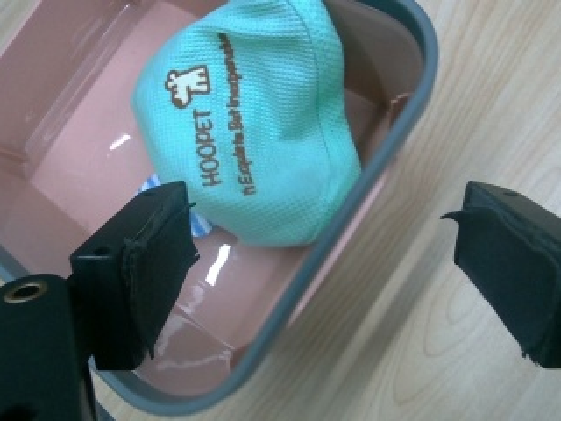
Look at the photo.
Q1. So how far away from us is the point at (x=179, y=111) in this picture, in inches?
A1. About 7.4 in

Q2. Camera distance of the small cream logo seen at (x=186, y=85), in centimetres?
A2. About 18.5 cm

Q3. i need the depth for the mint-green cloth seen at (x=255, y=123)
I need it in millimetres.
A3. About 180 mm

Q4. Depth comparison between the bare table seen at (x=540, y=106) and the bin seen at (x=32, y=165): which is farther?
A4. The bin

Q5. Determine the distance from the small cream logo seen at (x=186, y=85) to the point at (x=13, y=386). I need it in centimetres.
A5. About 15.7 cm

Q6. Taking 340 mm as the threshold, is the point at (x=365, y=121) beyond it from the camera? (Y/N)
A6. N

